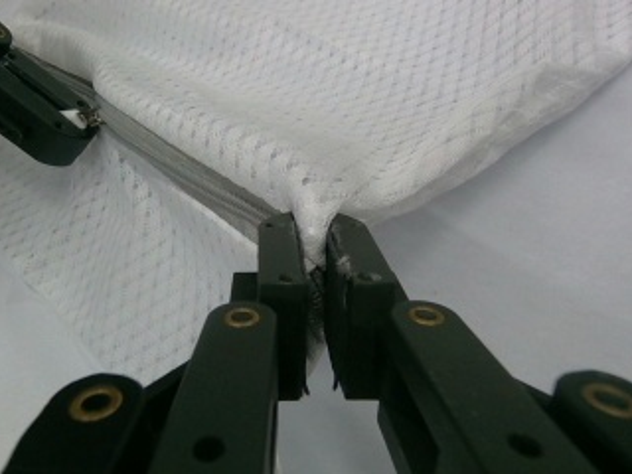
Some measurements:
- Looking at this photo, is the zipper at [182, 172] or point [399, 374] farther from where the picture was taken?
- the zipper at [182, 172]
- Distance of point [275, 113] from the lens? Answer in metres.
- about 0.175 m
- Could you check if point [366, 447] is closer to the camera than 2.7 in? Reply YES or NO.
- NO
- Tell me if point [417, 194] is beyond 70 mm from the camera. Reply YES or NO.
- YES
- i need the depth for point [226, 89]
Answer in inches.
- about 7.6 in
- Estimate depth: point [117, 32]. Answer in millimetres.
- about 222 mm
